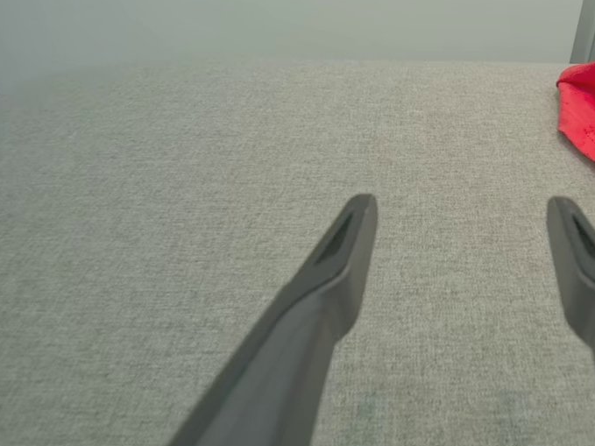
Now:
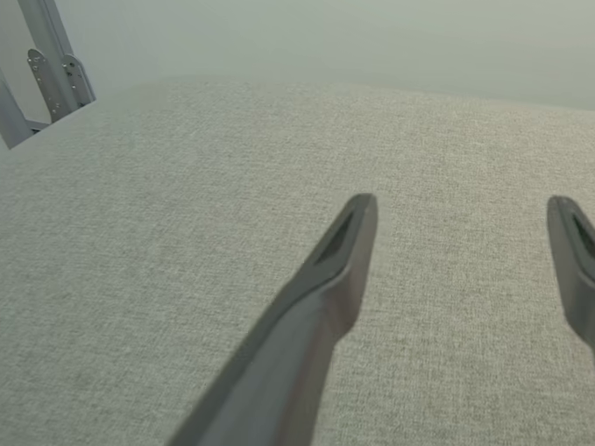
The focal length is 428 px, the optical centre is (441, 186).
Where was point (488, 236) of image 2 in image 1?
[428, 222]
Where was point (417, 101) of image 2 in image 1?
[347, 69]
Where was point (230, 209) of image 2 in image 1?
[107, 225]
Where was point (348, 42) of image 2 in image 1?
[277, 13]
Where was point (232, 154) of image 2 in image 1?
[116, 155]
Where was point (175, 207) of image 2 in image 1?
[39, 230]
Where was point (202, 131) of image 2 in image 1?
[84, 131]
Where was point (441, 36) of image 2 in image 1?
out of view
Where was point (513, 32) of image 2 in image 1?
out of view
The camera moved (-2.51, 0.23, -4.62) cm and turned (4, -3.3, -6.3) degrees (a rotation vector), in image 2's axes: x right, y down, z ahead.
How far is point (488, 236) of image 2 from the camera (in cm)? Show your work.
In image 1: (428, 222)
Lens distortion: small
Without the rotation = (428, 222) rotated by (-4, 3.3, 6.3) degrees = (447, 252)
Parallax in x = 447 - 488 = -41 px
Pixels from centre = 447 - 441 = 6 px
Depth = (focal length * move right - pixels from centre * move ahead) / parallax = (428 * (-2.51) - 6 * (-4.62)) / (-41) = (-1074.28 - (-27.72)) / (-41) = -1046.56 / (-41) = 25.5 cm
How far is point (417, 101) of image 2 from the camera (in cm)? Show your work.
In image 1: (347, 69)
Lens distortion: small
Without the rotation = (347, 69) rotated by (-4, 3.3, 6.3) degrees = (385, 94)
Parallax in x = 385 - 417 = -32 px
Pixels from centre = 385 - 441 = -56 px
Depth = (focal length * move right - pixels from centre * move ahead) / parallax = (428 * (-2.51) - (-56) * (-4.62)) / (-32) = (-1074.28 - 258.72) / (-32) = -1333 / (-32) = 41.7 cm
